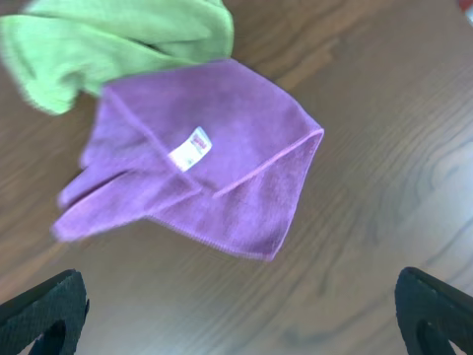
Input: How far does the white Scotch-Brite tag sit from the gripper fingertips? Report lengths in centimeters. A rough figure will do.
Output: 20cm
